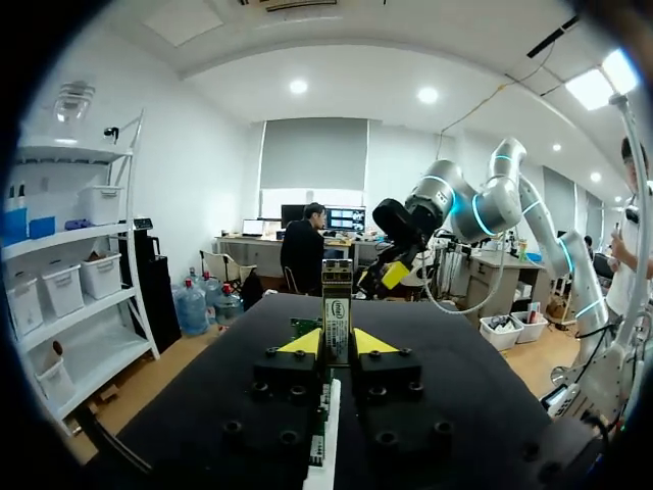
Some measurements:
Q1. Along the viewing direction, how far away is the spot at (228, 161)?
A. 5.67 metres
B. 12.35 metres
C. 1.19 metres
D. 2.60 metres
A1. D

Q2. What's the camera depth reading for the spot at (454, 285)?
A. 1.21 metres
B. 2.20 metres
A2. B

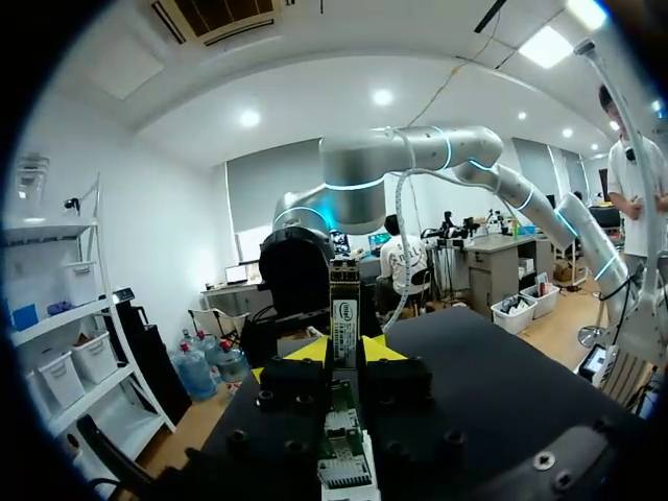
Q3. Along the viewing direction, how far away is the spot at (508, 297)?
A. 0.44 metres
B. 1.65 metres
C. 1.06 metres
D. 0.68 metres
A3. B

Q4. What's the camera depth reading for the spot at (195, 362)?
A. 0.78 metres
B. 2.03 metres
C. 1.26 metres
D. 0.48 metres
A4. C

